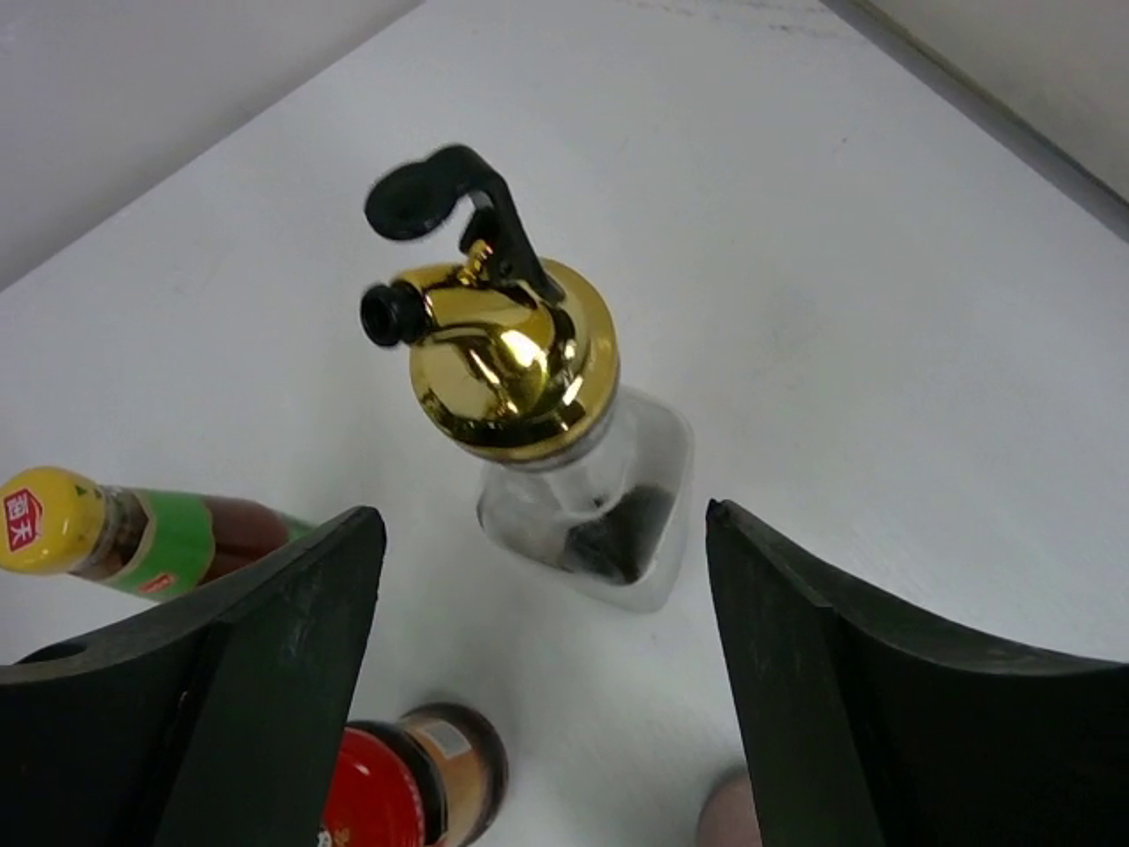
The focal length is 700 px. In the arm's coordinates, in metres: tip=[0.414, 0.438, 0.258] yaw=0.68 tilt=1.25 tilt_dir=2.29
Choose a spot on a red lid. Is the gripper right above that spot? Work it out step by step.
Red lid: at (374, 807)
Spot straight below the gripper: (543, 518)
Error right in the picture: about -0.070 m
Error up in the picture: about -0.068 m
Picture right, in the arm's axes = (cos(yaw), sin(yaw)) = (cos(0.68), sin(0.68)) = (0.778, 0.629)
Picture up, in the arm's axes = (-sin(yaw), cos(yaw)) = (-0.629, 0.778)
Move = error right * picture right + error up * picture up = -0.070 * (0.778, 0.629) + (-0.068) * (-0.629, 0.778) = (-0.012, -0.097) m
Target = tip + move = (0.414, 0.438) + (-0.012, -0.097) = (0.402, 0.341) m
Length of the move = sqrt((-0.012)^2 + (-0.097)^2) = 0.098 m
Lined up (within 0.02 m)? 0.098 >= 0.02, so no
